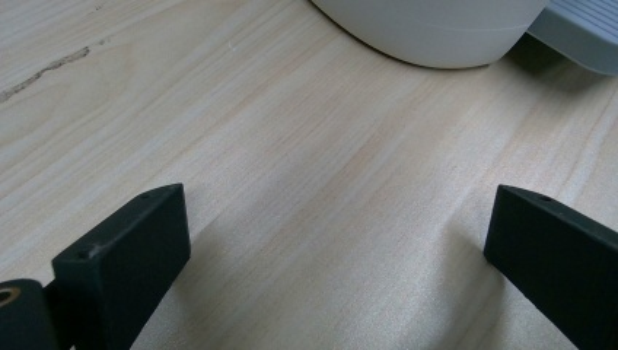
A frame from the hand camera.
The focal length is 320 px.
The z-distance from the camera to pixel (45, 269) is 9.6 cm.
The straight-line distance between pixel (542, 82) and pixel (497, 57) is 2.2 cm.
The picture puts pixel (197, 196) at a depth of 10.7 cm.
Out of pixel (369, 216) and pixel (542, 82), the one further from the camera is pixel (542, 82).
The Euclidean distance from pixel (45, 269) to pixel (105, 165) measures 3.7 cm.
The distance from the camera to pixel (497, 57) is 12.7 cm.
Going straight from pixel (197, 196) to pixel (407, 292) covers 7.4 cm.
